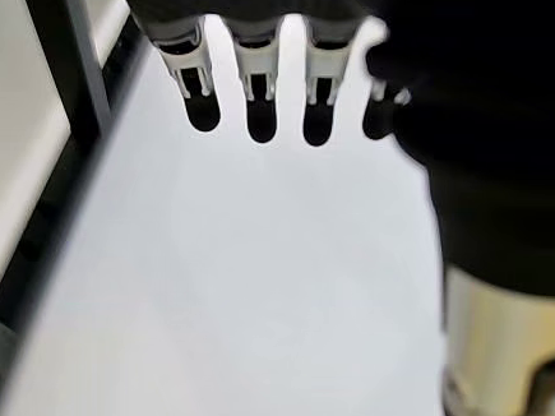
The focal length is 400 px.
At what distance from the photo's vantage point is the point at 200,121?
0.642 feet

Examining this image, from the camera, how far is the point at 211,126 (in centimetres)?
20.4

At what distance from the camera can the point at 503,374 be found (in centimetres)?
7.5

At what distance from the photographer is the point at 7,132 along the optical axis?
0.31 metres

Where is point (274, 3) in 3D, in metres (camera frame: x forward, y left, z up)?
(0.071, 0.000, 0.036)

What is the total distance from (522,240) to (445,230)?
12 millimetres

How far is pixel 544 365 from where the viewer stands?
71mm

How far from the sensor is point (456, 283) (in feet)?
0.23

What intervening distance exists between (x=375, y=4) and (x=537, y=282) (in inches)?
1.66

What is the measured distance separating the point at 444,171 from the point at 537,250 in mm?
15

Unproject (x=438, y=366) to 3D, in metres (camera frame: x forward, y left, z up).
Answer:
(0.273, -0.114, -0.113)

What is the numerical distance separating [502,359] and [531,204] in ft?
0.14

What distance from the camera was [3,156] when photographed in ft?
0.99

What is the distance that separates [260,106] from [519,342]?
0.14 meters

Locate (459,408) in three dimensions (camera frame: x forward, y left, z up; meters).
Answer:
(0.088, -0.042, -0.047)

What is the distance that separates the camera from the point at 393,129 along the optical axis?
0.214 ft

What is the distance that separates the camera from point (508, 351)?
2.80 inches
